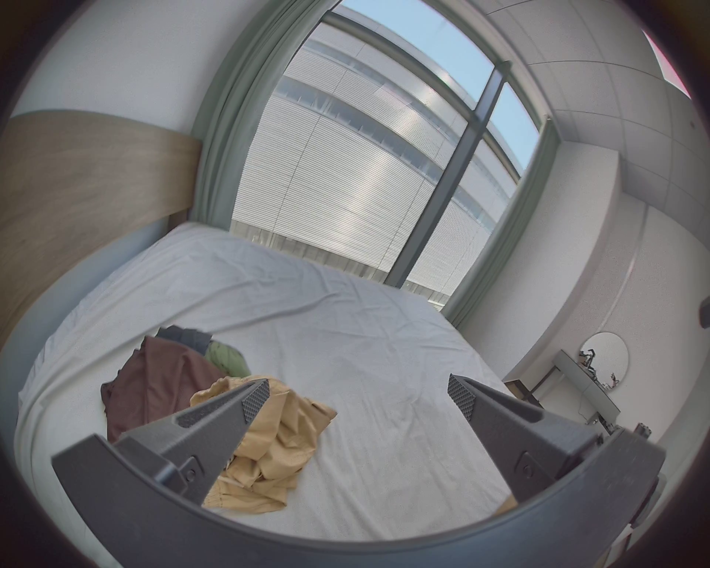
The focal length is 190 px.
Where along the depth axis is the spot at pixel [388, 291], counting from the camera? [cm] about 142.6 cm
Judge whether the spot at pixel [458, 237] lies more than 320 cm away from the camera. no
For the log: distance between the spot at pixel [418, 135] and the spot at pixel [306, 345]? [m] about 1.576 m
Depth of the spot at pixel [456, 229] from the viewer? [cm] about 156.2 cm
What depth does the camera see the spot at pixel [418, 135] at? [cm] about 116.8 cm
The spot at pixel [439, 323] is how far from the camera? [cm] about 134.7 cm
